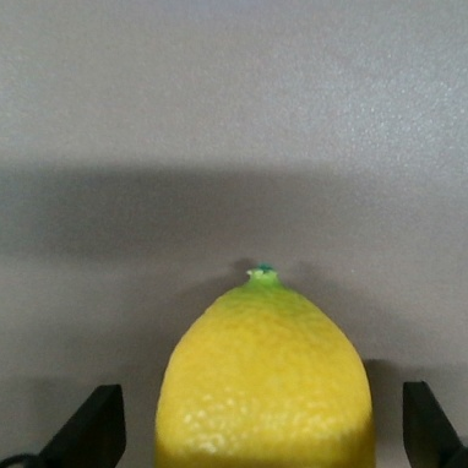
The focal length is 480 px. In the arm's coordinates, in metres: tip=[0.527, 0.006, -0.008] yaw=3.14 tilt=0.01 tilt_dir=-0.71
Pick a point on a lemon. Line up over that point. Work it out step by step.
Lemon: at (266, 426)
Where the gripper would land: (264, 390)
Offset right in the picture ~ 0.005 m
Offset up in the picture ~ 0.019 m (measured in the arm's xy plane; from this camera angle, the point appears below the landing spot)
Picture right, in the arm's axes = (cos(yaw), sin(yaw)) = (cos(3.14), sin(3.14)) = (-1.000, 0.002)
Picture up, in the arm's axes = (-sin(yaw), cos(yaw)) = (-0.002, -1.000)
Move = offset right * picture right + offset up * picture up = 0.005 * (-1.000, 0.002) + 0.019 * (-0.002, -1.000) = (-0.005, -0.019) m
Target = tip + move = (0.527, 0.006) + (-0.005, -0.019) = (0.522, -0.013) m
Distance to move = sqrt((-0.005)**2 + (-0.019)**2) = 0.01965 m
Lined up before moving (within 0.02 m)? 0.01965 < 0.02, so yes
